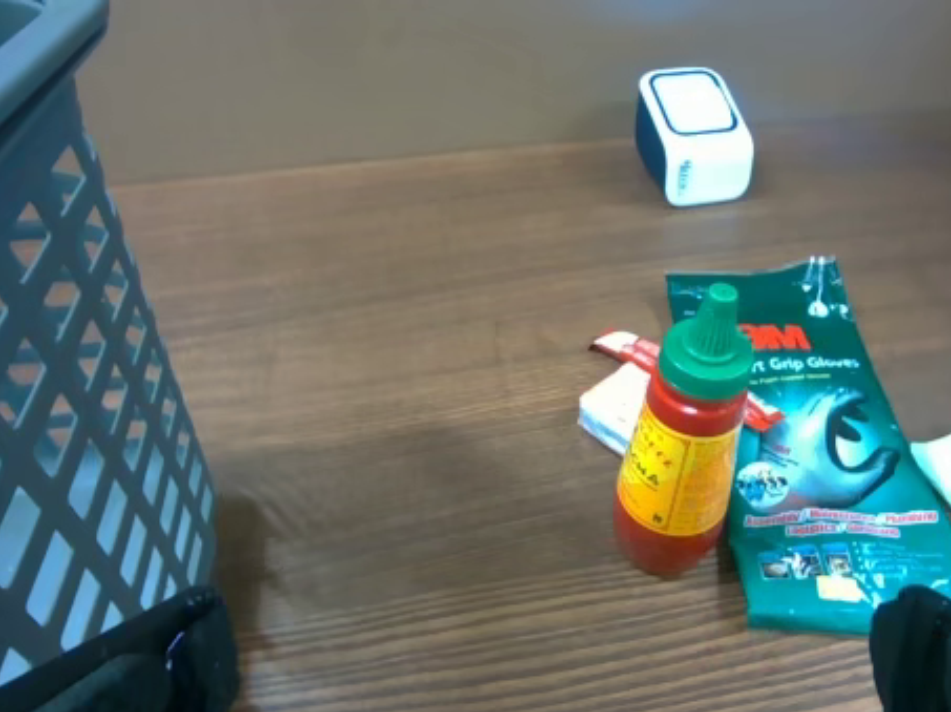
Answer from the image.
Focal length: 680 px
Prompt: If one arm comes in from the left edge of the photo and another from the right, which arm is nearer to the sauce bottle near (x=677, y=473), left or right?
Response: right

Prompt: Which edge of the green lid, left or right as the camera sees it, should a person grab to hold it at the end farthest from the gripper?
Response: right

